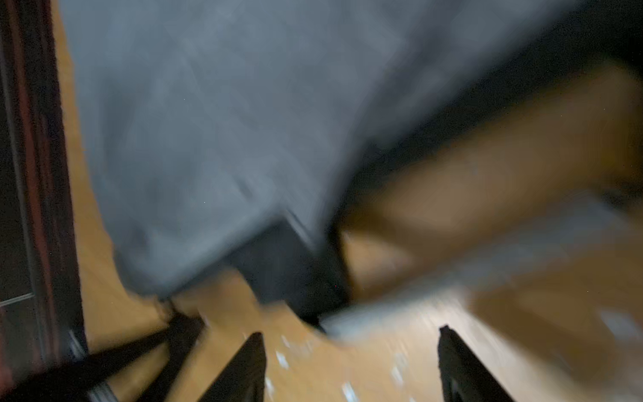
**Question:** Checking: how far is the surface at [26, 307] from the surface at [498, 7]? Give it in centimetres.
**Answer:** 69.0 centimetres.

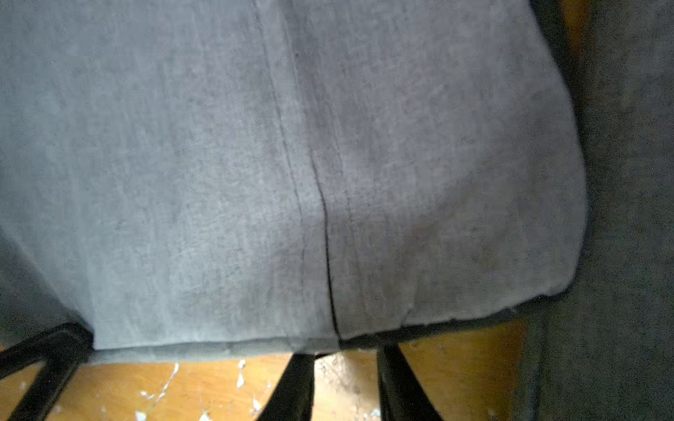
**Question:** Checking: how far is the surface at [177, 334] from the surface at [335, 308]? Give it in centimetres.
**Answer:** 7.2 centimetres.

